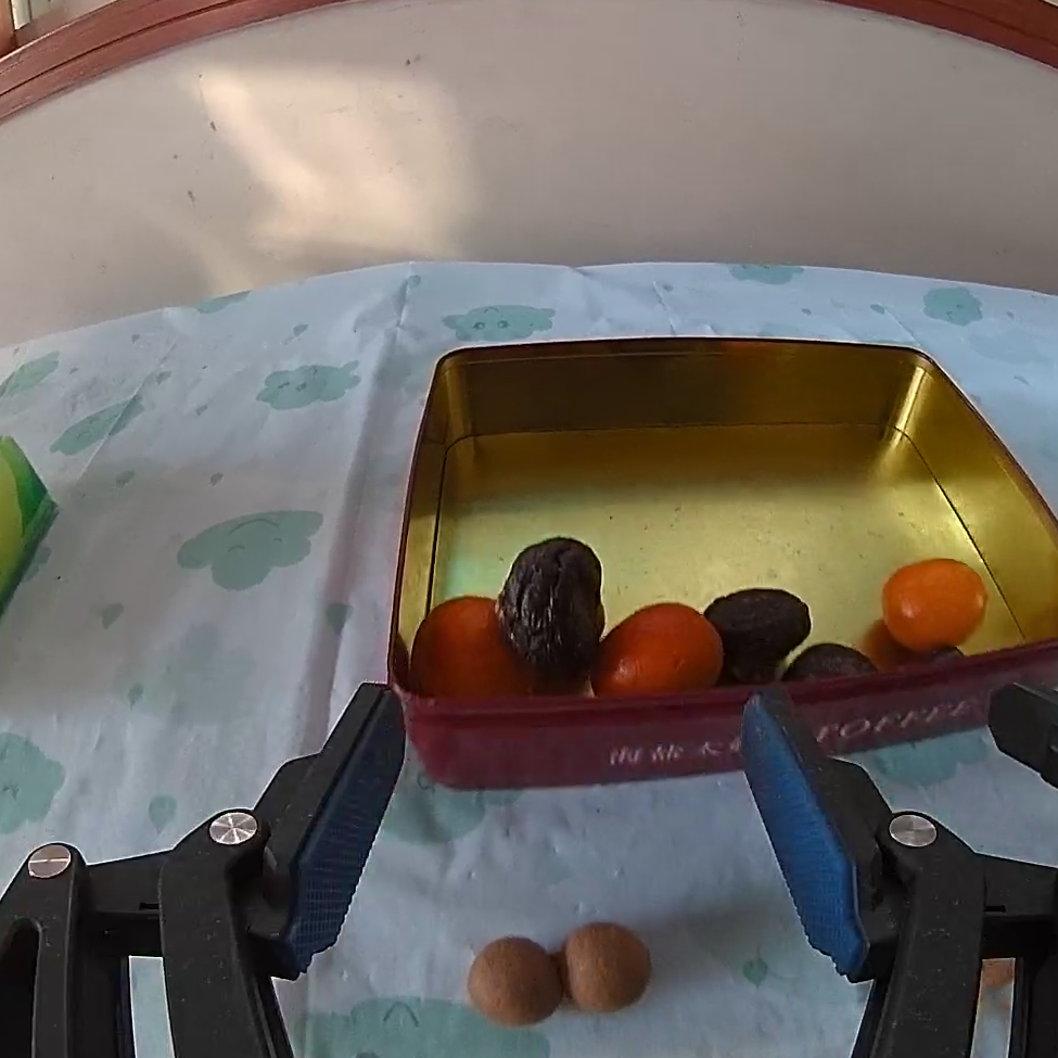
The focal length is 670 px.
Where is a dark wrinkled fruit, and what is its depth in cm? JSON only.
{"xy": [551, 597], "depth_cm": 17.4}
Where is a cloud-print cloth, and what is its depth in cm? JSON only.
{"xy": [189, 631], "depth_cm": 23.3}
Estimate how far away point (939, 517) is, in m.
0.277
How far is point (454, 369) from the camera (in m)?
0.284
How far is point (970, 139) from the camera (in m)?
0.472
